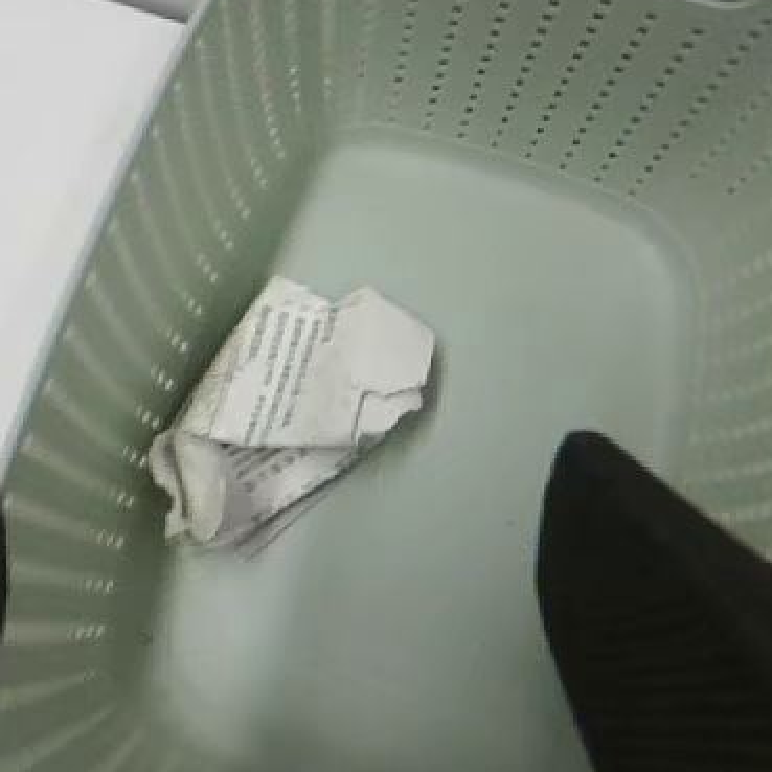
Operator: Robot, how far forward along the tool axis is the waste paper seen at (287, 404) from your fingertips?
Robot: 5 inches.
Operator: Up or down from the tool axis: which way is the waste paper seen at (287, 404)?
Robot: Down.
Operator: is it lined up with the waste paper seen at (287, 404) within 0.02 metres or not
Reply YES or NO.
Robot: NO.
